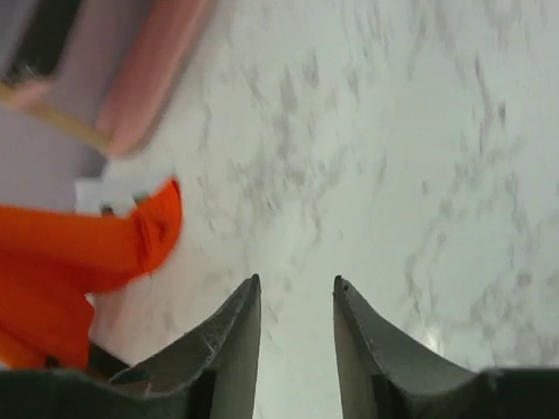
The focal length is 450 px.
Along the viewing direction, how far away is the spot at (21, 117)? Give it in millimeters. 803 millimeters
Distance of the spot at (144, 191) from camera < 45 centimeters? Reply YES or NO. NO
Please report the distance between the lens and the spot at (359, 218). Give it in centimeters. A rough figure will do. 48 centimeters
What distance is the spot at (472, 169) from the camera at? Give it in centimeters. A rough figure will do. 42 centimeters
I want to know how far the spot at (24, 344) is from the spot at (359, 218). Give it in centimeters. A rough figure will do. 48 centimeters
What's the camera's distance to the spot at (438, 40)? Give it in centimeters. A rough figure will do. 49 centimeters
